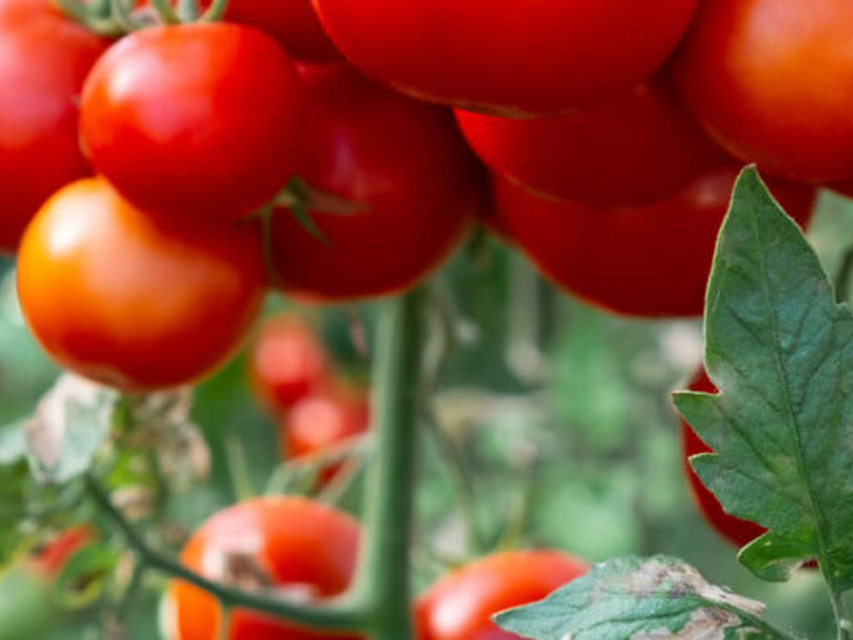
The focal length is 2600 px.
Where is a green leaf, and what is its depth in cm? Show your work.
Position in the image: (798, 409)
Edge pixels: (739, 176), (845, 586)
Size in pixels = √((845 − 739)² + (586 − 176)²) = 423 px
Real size ≈ 8.3 cm
Distance = focal length × real size / size in pixels = 2600 × 8.3 / 423 = 51.0 cm
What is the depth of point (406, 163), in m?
0.610
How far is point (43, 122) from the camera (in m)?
0.609
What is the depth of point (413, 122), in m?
0.611
